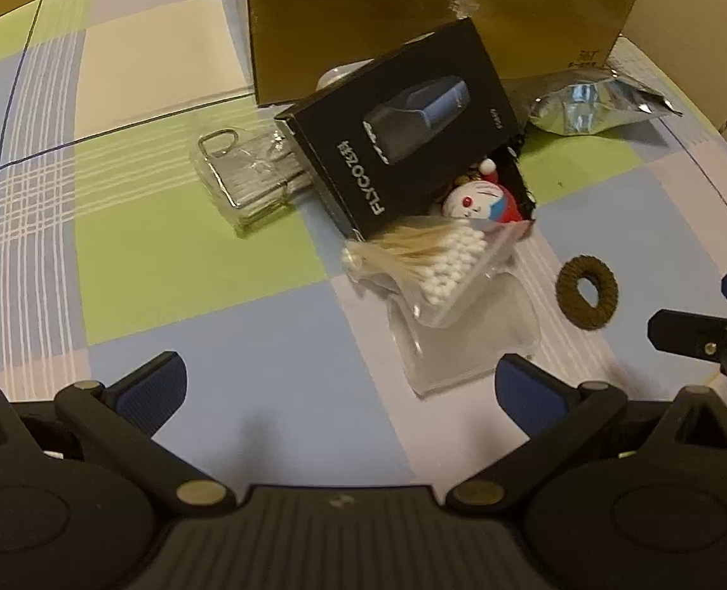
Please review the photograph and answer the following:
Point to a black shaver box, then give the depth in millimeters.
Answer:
[406, 138], 241 millimeters

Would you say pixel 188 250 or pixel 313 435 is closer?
pixel 313 435

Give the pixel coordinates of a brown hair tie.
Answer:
(588,292)

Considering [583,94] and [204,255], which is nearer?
[204,255]

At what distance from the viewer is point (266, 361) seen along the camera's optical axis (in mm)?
247

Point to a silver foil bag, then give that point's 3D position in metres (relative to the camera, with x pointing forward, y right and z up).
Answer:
[590, 110], at (0.321, 0.181, 0.140)

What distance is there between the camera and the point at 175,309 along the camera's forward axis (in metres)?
0.254

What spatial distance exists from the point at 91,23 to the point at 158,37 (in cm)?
9.6

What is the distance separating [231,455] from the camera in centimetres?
22.3

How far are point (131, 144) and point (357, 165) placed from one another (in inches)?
7.26

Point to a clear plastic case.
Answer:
[469,341]

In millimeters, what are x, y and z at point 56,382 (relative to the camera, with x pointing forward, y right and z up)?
(224, -172, -54)

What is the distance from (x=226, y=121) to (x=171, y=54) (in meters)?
0.110

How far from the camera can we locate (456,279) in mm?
221

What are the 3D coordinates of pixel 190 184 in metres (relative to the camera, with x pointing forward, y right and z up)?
(0.294, -0.115, 0.072)

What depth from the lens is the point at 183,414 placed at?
228mm

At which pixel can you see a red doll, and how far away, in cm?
[485, 208], 25.2 cm

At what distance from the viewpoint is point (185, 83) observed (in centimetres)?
33.5

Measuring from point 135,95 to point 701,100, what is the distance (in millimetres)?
1042

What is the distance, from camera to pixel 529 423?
0.120 meters

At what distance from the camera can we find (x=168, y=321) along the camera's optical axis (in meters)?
0.250

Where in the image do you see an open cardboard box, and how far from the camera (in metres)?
[437, 11], 0.286 metres

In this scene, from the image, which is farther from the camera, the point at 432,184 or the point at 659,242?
the point at 659,242
